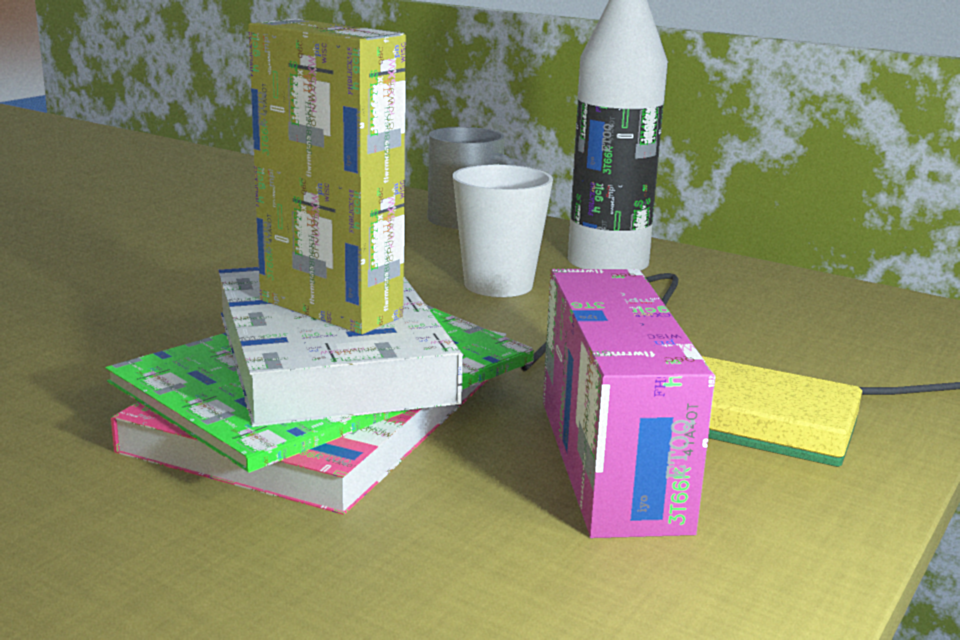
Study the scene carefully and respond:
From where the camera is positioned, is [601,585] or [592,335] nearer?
[601,585]

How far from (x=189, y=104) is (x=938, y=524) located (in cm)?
154.5

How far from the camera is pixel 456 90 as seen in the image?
1606 mm

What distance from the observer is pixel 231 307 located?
28.70 inches

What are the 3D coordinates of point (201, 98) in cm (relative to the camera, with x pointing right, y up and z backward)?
(-46.5, 37.0, -188.6)

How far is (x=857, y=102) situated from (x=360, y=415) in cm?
87.5

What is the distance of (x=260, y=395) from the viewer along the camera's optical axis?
0.65 meters

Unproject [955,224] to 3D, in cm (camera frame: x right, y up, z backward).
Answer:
(54.3, 10.9, -129.0)

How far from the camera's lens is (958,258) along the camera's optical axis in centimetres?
129.9

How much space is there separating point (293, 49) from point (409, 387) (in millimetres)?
210

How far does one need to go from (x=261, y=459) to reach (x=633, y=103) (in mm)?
503

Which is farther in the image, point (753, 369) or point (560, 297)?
point (753, 369)

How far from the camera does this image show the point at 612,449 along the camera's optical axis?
23.34 inches

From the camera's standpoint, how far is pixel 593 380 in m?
0.60

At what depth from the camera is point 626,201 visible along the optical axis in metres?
1.00

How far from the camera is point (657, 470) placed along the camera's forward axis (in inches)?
23.64

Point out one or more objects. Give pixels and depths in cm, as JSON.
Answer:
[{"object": "box", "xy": [626, 403], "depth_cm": 58.4}, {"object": "cup", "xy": [500, 226], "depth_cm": 92.7}]
